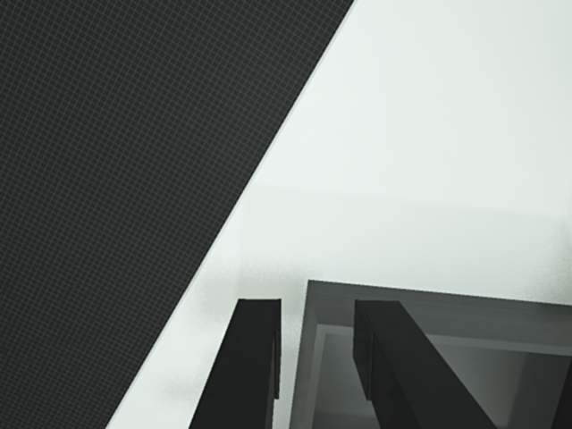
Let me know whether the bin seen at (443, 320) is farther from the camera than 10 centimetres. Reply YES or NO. YES
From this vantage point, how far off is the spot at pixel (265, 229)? about 22.6 centimetres
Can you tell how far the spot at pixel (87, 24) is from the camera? about 90.7 centimetres
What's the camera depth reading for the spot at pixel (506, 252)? about 23.2 centimetres
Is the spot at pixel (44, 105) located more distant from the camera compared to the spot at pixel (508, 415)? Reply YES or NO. YES
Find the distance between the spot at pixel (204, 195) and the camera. about 99.8 centimetres
